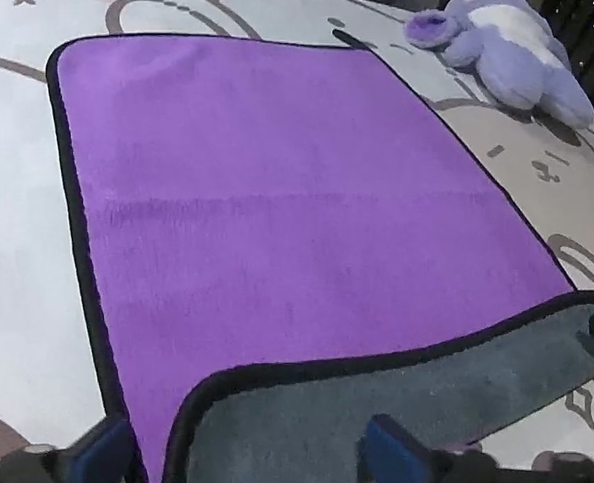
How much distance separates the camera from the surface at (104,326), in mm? 187 mm
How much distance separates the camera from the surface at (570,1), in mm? 2547 mm
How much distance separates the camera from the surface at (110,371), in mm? 175 mm
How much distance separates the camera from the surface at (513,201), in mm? 367 mm
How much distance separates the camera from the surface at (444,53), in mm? 536 mm
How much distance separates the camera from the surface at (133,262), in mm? 213 mm
